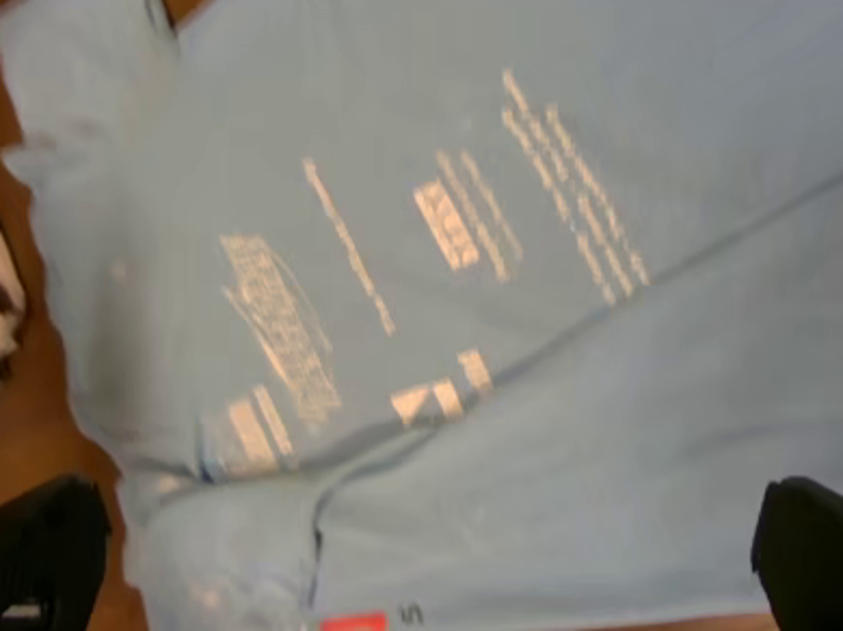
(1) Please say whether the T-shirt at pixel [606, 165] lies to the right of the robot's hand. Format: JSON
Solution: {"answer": true}
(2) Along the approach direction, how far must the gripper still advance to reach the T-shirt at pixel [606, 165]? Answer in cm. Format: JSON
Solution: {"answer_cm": 20}
